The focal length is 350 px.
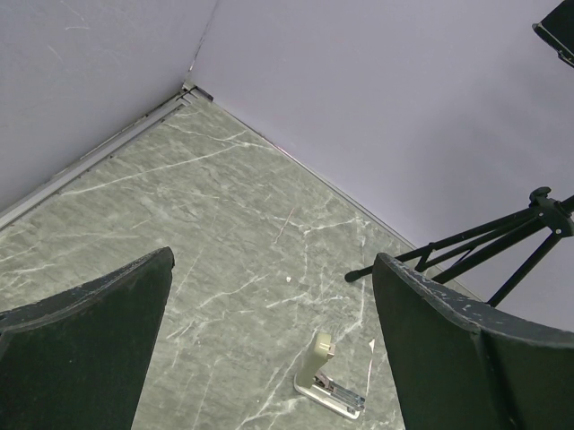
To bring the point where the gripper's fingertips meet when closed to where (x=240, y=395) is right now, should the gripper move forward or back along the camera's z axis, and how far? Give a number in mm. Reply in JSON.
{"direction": "forward", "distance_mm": 269}

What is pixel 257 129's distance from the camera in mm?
752

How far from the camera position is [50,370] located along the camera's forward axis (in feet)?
0.238

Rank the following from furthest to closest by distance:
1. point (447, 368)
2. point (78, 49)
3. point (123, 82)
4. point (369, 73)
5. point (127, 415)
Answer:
1. point (369, 73)
2. point (123, 82)
3. point (78, 49)
4. point (127, 415)
5. point (447, 368)

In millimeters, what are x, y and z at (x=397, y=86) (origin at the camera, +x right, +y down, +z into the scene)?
(200, -235, 626)

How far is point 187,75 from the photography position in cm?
72.2

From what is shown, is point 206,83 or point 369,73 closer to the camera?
point 369,73

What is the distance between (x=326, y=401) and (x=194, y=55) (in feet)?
2.126

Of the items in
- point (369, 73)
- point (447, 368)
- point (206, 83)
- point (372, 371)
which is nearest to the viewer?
point (447, 368)

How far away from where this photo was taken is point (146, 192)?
0.515 meters

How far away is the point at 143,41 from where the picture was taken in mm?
483

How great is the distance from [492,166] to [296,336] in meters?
0.488

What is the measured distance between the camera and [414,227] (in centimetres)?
79.5

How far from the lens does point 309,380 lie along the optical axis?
430 millimetres

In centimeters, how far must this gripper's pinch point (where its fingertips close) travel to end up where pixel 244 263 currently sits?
39.3

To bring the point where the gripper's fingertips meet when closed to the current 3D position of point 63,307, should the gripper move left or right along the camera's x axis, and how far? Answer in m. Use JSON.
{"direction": "left", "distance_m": 0.048}

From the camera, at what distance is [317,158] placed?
2.505 ft

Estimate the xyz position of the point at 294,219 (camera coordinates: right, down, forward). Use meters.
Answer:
(0.016, 0.005, 0.651)

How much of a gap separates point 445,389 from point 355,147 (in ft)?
2.208

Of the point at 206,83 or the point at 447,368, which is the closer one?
the point at 447,368

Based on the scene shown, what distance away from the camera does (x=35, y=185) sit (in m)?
0.443

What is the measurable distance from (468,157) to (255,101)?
434 mm

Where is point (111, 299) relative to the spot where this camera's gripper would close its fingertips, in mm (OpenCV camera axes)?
(-43, 5, -52)

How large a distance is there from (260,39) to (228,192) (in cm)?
29.4

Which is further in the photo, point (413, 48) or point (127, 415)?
point (413, 48)

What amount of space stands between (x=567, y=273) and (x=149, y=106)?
91.1 cm

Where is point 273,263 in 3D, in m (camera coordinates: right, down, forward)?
(-0.019, 0.075, 0.564)
